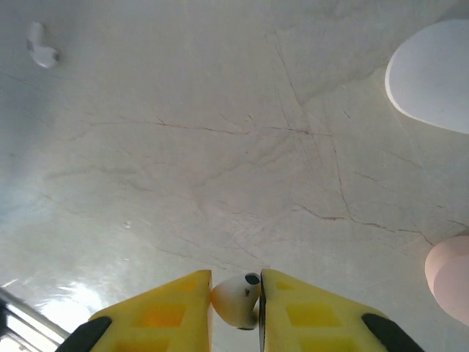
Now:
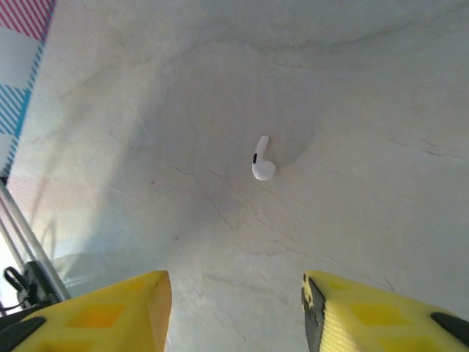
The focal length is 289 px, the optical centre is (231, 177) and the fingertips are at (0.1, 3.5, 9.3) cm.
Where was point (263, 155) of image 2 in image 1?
[40, 42]
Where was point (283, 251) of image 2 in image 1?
[89, 128]
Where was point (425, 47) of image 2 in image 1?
out of view
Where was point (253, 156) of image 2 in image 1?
[27, 43]
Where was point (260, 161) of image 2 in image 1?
[39, 49]
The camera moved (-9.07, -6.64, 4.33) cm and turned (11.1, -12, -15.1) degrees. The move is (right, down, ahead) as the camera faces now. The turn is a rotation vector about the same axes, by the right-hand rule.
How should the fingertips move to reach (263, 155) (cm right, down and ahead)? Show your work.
Match in image 1: (40, 42)
Lens distortion: small
With the camera's turn undone = (40, 42) rotated by (-11.1, 12, 15.1) degrees = (154, 84)
Parallax in x = 154 - 263 = -109 px
Pixels from centre = 154 - 231 = -77 px
Depth = (focal length × move right - pixels from centre × move ahead) / parallax = (289 × (-9.07) - (-77) × 4.33) / (-109) = (-2621.23 - (-333.41)) / (-109) = -2287.82 / (-109) = 21.0 cm
Right of the camera = (x - centre x) × depth / focal length = (263 - 231) × 21.0 / 289 = 2.3 cm
Down from the camera = (y - centre y) × depth / focal length = (155 - 177) × 21.0 / 289 = -1.6 cm
From the fingertips = (right, down, depth) - fingertips = (2.3, -1.6, 21.0) - (0.1, 3.5, 9.3) = (2.2, -5.1, 11.7) cm
Is that point where the fingertips would close? no
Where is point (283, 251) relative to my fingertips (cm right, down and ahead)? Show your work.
Match in image 1: (89, 128)
Lens distortion: small
With the camera's turn undone = (89, 128) rotated by (-11.1, 12, 15.1) degrees = (168, 161)
Parallax in x = 168 - 283 = -115 px
Pixels from centre = 168 - 231 = -63 px
Depth = (focal length × move right - pixels from centre × move ahead) / parallax = (289 × (-9.07) - (-63) × 4.33) / (-115) = (-2621.23 - (-272.79)) / (-115) = -2348.44 / (-115) = 20.4 cm
Right of the camera = (x - centre x) × depth / focal length = (283 - 231) × 20.4 / 289 = 3.7 cm
Down from the camera = (y - centre y) × depth / focal length = (251 - 177) × 20.4 / 289 = 5.2 cm
From the fingertips = (right, down, depth) - fingertips = (3.7, 5.2, 20.4) - (0.1, 3.5, 9.3) = (3.6, 1.7, 11.1) cm
Is that point where the fingertips would close? no
